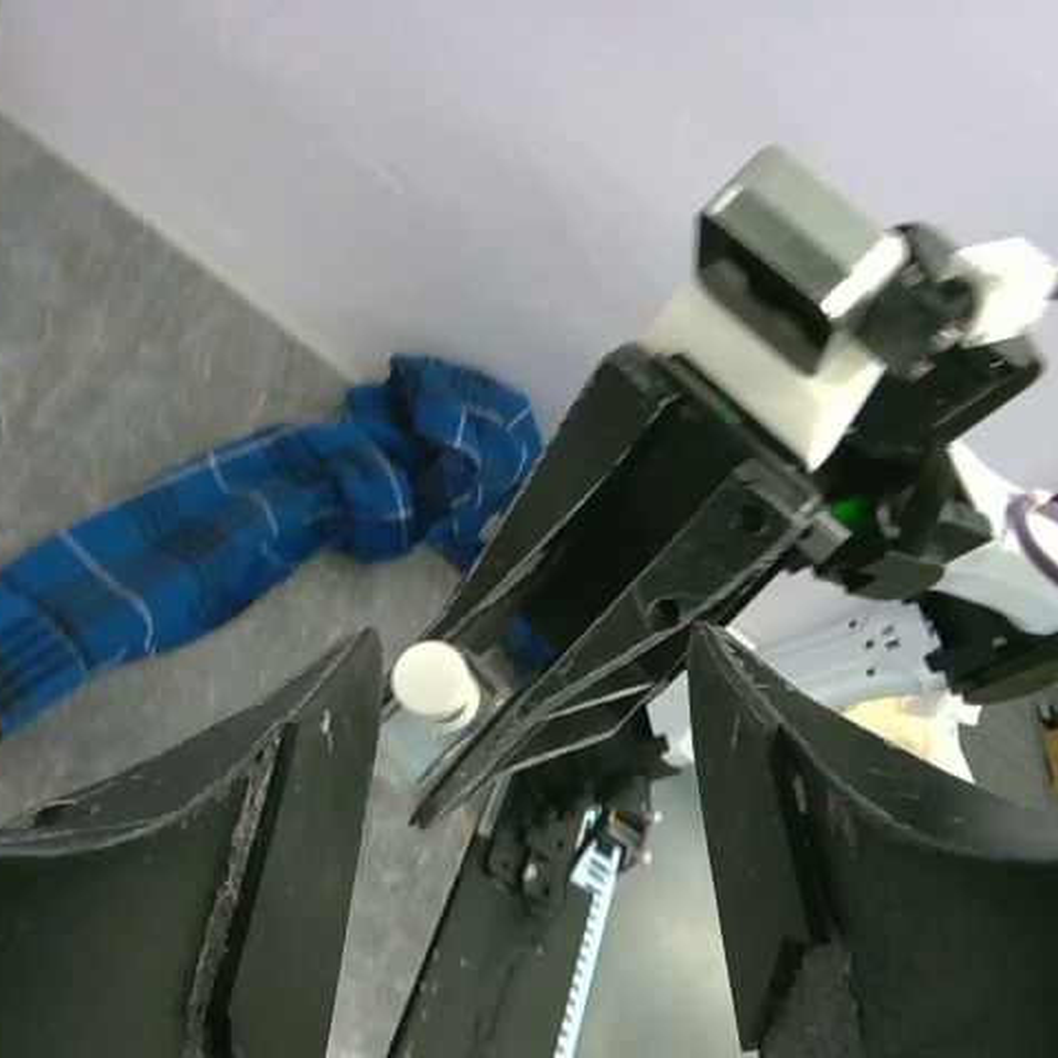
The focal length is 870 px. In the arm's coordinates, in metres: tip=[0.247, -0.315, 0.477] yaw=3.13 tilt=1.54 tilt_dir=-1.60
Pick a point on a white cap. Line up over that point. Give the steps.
White cap: at (430, 682)
Spot straight below the gripper: (424, 729)
Gap right in the picture ≈ 0.000 m
Gap up in the picture ≈ 0.010 m
Picture right, in the arm's axes = (cos(yaw), sin(yaw)) = (cos(3.13), sin(3.13)) = (-1.000, 0.012)
Picture up, in the arm's axes = (-sin(yaw), cos(yaw)) = (-0.012, -1.000)
Move = gap right * picture right + gap up * picture up = 0.000 * (-1.000, 0.012) + 0.010 * (-0.012, -1.000) = (0.000, -0.010) m
Goal = tip + move = (0.247, -0.315) + (0.000, -0.010) = (0.247, -0.325) m
Distance to move = sqrt(0.000^2 + (-0.010)^2) = 0.010 m
Lined up before moving (within 0.02 m)? 0.010 < 0.02, so yes
